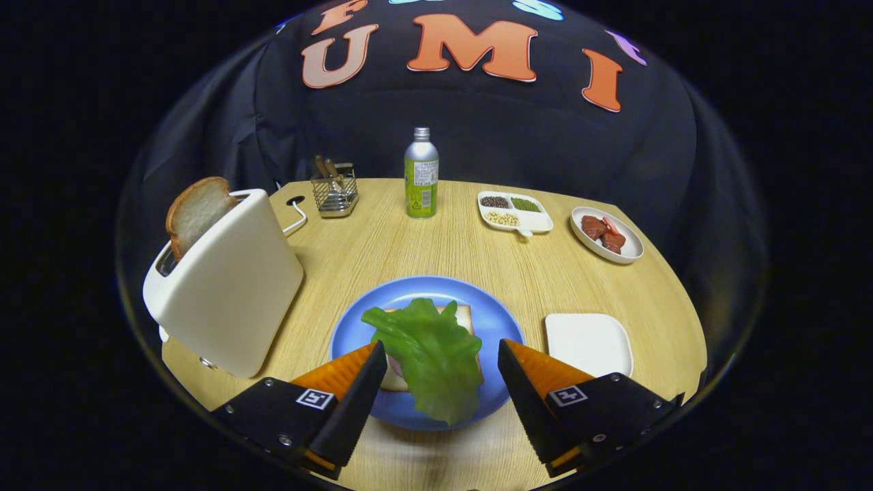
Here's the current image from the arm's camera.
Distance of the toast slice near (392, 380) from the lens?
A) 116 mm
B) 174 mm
B) 174 mm
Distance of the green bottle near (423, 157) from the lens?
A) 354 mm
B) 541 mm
A) 354 mm
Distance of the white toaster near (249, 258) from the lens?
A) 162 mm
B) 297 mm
A) 162 mm
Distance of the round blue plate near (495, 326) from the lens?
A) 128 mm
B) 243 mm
B) 243 mm
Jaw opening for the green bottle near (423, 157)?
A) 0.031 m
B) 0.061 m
B) 0.061 m
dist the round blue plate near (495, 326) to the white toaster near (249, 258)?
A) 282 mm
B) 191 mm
A) 282 mm
